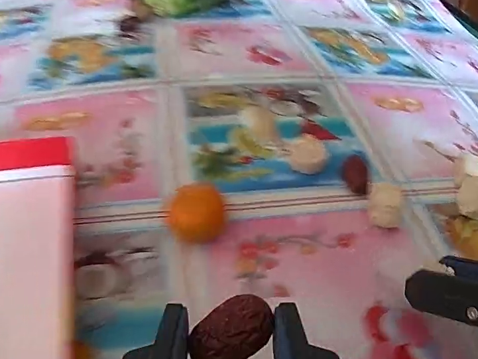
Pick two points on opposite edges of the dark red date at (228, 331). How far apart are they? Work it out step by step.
Physical size ≈ 1.7 cm
Opposite edges: (212, 310), (248, 358)
Size in pixels = sqrt((248 - 212)^2 + (358 - 310)^2) = 60 px
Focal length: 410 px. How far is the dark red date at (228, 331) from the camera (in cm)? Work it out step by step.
Distance = focal length * physical size / size in pixels = 410 * 1.7 / 60 = 11.6 cm
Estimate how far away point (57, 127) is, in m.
0.278
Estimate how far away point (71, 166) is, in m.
0.236
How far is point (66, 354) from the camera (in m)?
0.151
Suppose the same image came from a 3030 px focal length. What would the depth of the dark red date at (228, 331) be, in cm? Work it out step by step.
Distance = focal length * physical size / size in pixels = 3030 * 1.7 / 60 = 85.8 cm
